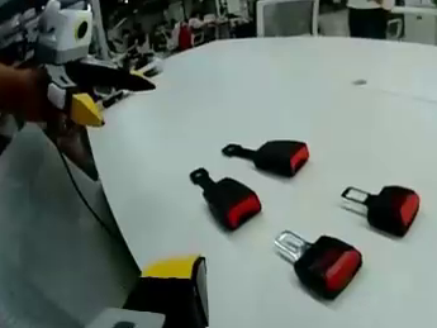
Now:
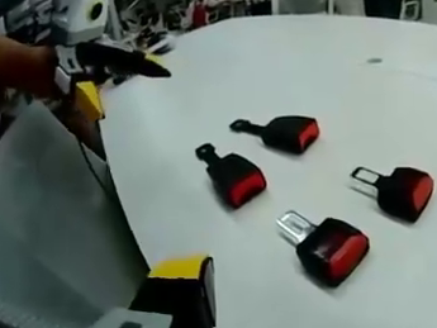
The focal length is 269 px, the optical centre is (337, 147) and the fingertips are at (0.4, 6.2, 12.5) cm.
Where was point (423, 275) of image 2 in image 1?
[414, 285]
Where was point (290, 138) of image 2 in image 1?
[282, 162]
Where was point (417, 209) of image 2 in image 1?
[405, 224]
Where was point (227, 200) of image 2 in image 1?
[224, 223]
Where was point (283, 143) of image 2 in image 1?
[274, 167]
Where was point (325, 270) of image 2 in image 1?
[321, 284]
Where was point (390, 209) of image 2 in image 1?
[380, 225]
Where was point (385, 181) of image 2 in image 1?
[374, 200]
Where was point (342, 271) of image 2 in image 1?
[338, 285]
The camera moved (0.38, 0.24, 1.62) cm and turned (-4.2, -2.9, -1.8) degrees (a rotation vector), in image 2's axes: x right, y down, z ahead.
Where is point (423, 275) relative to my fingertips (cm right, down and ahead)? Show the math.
Match in image 1: (414, 285)
Lens distortion: too large to triangulate
Depth by eye ≈ 21.2 cm
Right of the camera ≈ 7.7 cm
Down from the camera ≈ 11.4 cm
From the fingertips = (right, down, depth) - fingertips = (7.7, 11.4, 21.2) - (0.4, 6.2, 12.5) = (7.3, 5.2, 8.7) cm
Would closing now pinch that exact spot? no
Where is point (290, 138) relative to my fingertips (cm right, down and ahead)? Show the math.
Match in image 1: (282, 162)
Lens distortion: small
Without the rotation = (282, 162) rotated by (4.2, 2.9, 1.8) degrees = (296, 141)
Disparity in x = 296 - 290 = 6 px, too small to triangulate
Depth by eye ≈ 35.8 cm
Right of the camera = (x - centre x) · depth / focal length = (290 - 337) · 35.8 / 269 = -6.3 cm
Down from the camera = (y - centre y) · depth / focal length = (138 - 147) · 35.8 / 269 = -1.2 cm
From the fingertips = (right, down, depth) - fingertips = (-6.3, -1.2, 35.8) - (0.4, 6.2, 12.5) = (-6.7, -7.4, 23.3) cm
Would closing now pinch that exact spot? no
